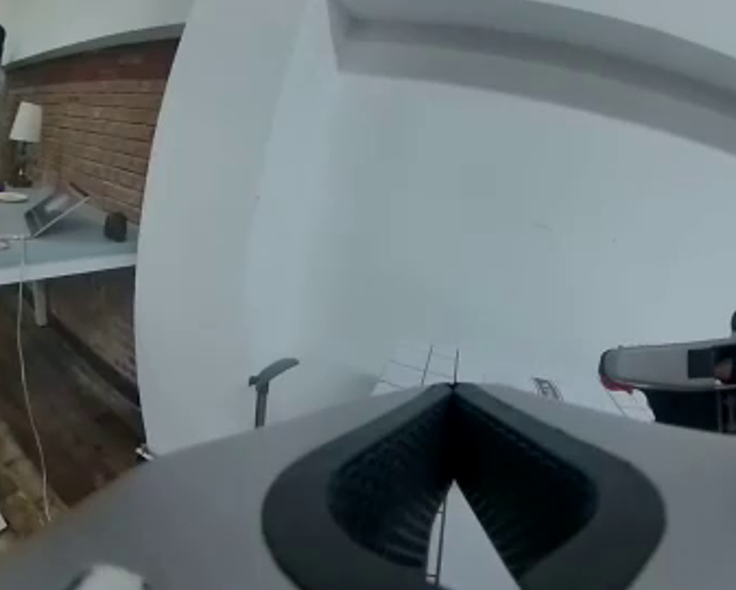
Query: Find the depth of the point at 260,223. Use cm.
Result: 72.1
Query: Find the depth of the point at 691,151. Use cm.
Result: 48.6
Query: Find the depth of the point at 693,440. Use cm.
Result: 5.3
